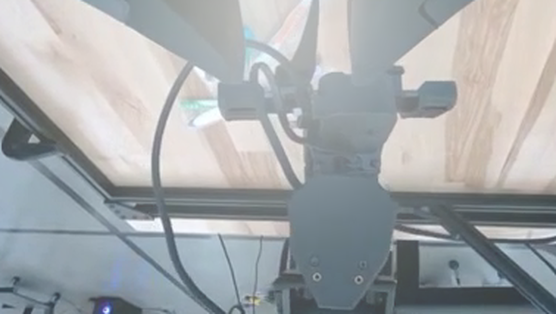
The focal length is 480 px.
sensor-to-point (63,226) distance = 3.438 m
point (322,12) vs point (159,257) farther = point (159,257)
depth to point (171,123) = 0.619 m
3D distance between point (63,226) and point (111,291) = 1.473 m
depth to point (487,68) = 0.454 m
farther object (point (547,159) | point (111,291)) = point (111,291)
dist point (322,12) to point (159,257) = 3.587 m
